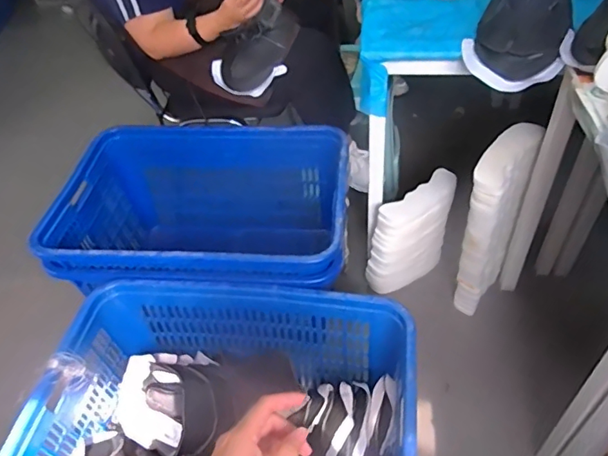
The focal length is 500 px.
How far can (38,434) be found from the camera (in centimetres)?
101.4

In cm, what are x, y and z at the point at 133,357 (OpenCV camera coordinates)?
(-42.6, 32.2, 126.0)

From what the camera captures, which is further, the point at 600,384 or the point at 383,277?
the point at 383,277

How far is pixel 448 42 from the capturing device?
112.6cm

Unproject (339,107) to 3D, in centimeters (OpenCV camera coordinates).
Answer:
(11.9, -40.5, 167.6)

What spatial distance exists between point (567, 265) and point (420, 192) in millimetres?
588

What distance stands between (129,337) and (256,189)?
2.172ft

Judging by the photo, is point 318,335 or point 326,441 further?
point 318,335

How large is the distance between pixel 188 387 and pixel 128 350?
0.744 ft

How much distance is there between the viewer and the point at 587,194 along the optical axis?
144.2 cm

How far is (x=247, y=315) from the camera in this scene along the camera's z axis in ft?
4.077

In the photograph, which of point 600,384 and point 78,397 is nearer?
point 600,384

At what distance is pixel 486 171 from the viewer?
1185mm

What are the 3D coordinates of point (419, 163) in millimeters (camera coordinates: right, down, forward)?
(571, -320, 2439)

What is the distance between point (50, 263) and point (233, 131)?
647 millimetres

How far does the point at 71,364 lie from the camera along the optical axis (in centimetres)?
107.9

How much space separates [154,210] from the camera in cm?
173.2

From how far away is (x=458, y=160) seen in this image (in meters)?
2.440

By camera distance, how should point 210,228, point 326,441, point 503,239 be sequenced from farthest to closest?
point 210,228, point 503,239, point 326,441

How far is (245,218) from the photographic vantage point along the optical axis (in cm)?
179.1

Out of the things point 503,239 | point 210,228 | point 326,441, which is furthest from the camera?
point 210,228

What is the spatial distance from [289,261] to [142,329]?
42.7cm

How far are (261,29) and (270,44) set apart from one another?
0.045 metres
